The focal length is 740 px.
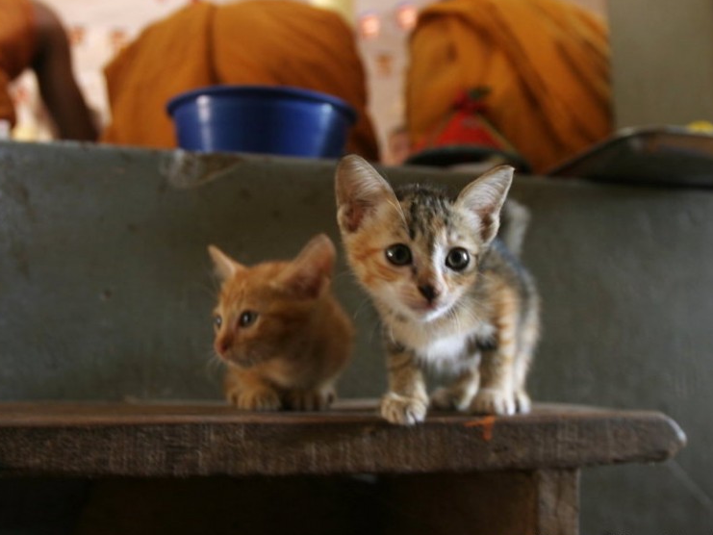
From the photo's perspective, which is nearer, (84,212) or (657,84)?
(84,212)

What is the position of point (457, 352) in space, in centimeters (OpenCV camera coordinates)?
(9, 7, 63)

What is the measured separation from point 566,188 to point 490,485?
1.73 ft

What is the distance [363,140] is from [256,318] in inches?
27.6

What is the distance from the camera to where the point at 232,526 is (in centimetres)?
67

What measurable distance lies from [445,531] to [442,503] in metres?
0.03

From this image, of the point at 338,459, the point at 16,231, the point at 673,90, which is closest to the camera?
the point at 338,459

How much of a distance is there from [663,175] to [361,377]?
51 cm

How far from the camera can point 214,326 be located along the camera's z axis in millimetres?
605

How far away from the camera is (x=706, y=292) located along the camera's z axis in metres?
1.07

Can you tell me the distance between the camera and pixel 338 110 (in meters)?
0.64

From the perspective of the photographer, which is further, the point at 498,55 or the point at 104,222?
the point at 498,55

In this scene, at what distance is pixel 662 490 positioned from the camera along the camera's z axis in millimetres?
1051

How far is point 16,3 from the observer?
4.04 feet

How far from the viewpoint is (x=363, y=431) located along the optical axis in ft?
1.88

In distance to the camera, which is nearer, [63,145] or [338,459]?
[338,459]

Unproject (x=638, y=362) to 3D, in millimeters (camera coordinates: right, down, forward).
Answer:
(396, 133, 1054)

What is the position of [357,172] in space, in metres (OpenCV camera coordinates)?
(0.00, -0.06, 0.44)

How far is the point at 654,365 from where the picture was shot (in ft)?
3.47

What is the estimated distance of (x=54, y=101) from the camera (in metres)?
1.58

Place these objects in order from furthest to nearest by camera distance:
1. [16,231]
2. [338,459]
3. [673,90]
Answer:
1. [673,90]
2. [16,231]
3. [338,459]

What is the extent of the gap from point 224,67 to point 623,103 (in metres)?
0.64

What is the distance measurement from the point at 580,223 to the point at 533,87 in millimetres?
277
